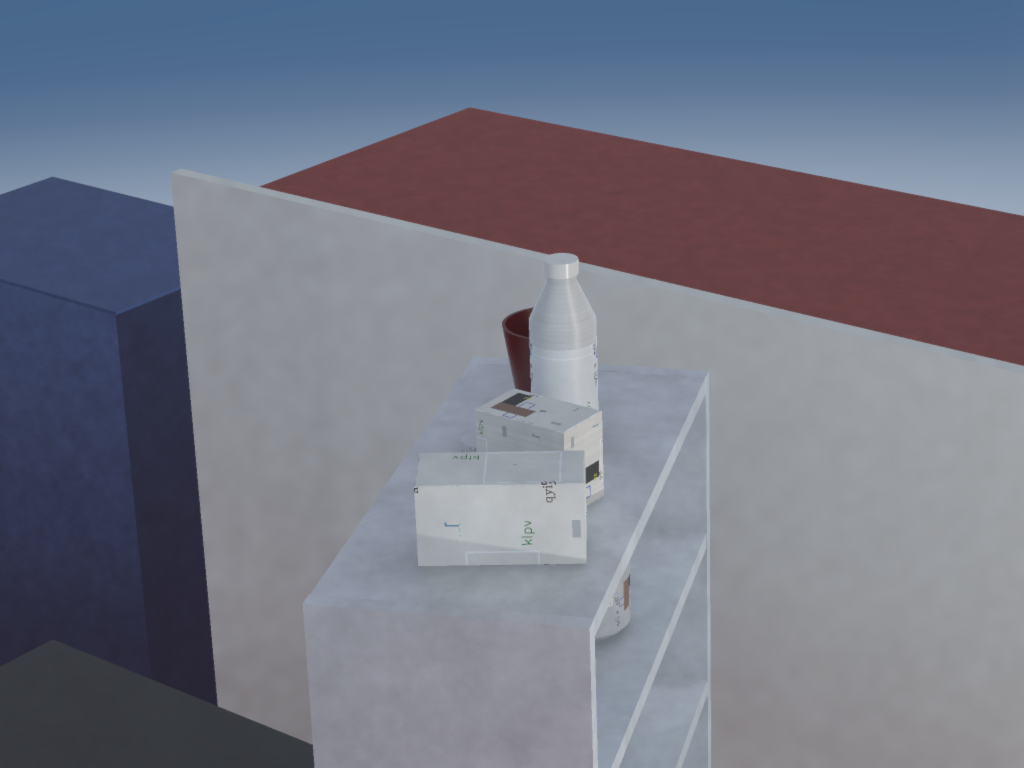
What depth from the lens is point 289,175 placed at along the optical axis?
784.4cm

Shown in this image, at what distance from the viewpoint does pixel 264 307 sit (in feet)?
11.114

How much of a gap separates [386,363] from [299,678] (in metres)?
0.556

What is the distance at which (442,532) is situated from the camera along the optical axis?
6.788 feet

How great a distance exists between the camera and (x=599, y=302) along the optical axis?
301.3 cm

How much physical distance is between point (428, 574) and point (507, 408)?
0.182 meters

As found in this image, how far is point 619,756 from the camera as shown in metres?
2.127

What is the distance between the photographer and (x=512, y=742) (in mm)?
2029

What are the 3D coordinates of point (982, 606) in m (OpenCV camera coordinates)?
(0.513, 0.243, 2.803)

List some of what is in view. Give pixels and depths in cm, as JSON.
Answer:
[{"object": "box", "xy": [501, 508], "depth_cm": 205.9}]

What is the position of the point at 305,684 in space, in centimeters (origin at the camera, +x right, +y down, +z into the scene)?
(-28.8, 41.9, 358.5)

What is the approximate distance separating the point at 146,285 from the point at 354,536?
2351 millimetres

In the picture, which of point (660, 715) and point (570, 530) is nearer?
point (570, 530)

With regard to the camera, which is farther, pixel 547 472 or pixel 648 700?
pixel 648 700

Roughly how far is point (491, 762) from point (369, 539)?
220 millimetres

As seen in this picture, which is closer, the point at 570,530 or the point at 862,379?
the point at 570,530

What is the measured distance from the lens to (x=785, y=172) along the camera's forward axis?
7704 millimetres

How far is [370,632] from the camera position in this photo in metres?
2.022
